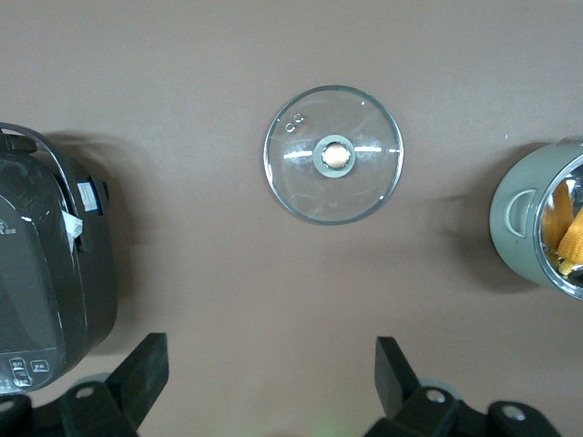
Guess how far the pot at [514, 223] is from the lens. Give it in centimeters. 54.0 cm.
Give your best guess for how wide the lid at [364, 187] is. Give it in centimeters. 24.5 cm.
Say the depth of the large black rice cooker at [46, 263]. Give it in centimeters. 45.7 cm.
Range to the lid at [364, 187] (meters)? 0.629 m.
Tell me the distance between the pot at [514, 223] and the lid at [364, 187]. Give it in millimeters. 240 mm.
